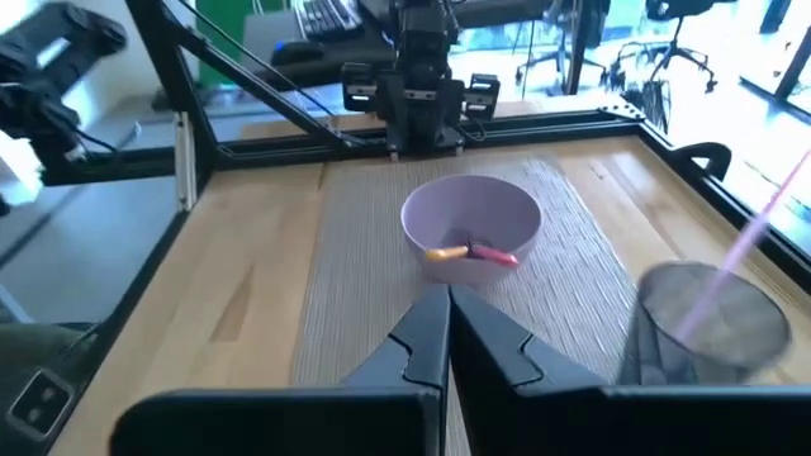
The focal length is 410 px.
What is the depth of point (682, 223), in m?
0.510
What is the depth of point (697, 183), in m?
0.559
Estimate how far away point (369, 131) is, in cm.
70.0
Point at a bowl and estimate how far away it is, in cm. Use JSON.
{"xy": [469, 208], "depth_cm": 49.0}
